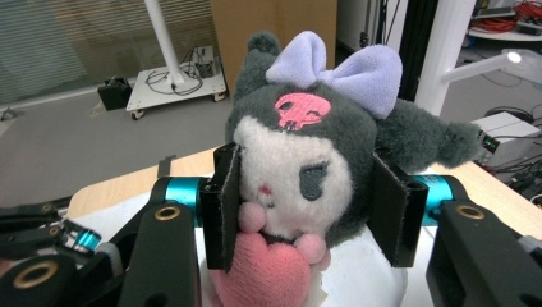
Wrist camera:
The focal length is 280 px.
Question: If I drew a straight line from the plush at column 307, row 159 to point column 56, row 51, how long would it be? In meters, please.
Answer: 2.69 m

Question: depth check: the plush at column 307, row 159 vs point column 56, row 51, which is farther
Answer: Point column 56, row 51

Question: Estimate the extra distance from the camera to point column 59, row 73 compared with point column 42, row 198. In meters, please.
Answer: 0.82 m

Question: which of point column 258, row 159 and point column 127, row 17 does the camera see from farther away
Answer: Point column 127, row 17

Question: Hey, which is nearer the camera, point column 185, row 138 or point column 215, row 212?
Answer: Point column 215, row 212

